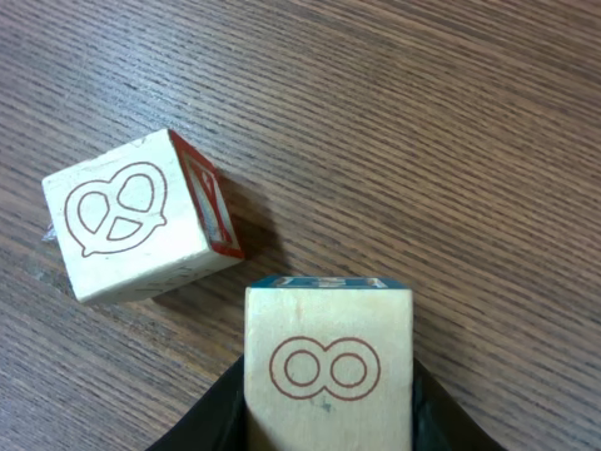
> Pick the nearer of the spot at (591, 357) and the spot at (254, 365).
The spot at (254, 365).
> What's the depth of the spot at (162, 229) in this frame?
8.6cm.
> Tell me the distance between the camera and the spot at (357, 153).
11.4cm.
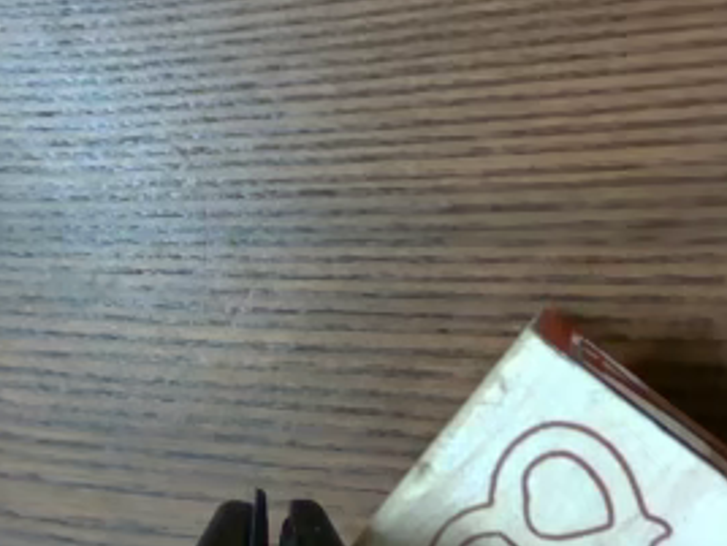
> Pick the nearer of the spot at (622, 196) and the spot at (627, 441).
The spot at (627, 441).
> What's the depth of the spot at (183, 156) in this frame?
12.7cm.
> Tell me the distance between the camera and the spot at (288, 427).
12.5cm.
